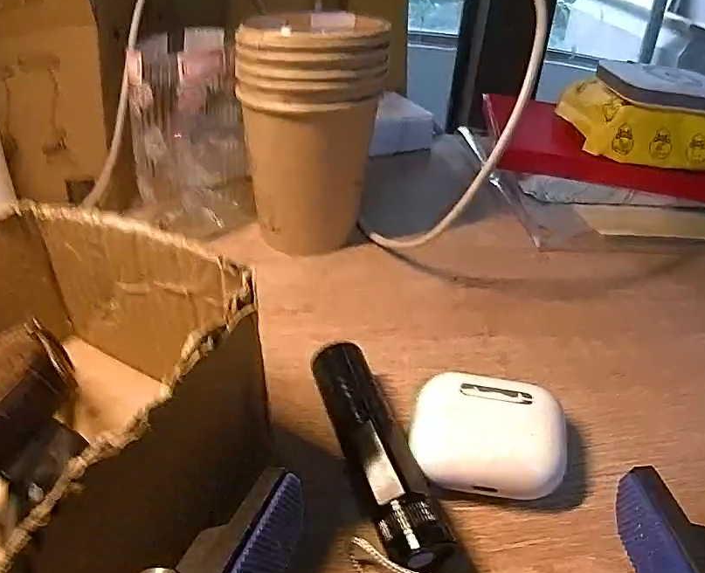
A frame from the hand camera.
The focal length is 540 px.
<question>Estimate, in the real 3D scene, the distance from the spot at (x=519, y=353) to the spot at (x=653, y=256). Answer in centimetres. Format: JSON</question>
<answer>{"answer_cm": 13.3}</answer>
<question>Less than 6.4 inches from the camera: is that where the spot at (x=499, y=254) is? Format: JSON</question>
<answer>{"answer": false}</answer>
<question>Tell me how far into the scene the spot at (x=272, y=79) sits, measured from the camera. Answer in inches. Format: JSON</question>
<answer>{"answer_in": 8.6}</answer>
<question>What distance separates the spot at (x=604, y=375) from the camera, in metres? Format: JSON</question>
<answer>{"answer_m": 0.211}</answer>
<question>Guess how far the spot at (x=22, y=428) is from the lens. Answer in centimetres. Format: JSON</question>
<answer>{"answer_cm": 14.1}</answer>
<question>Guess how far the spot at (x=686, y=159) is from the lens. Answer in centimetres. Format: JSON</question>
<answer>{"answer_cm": 30.0}</answer>
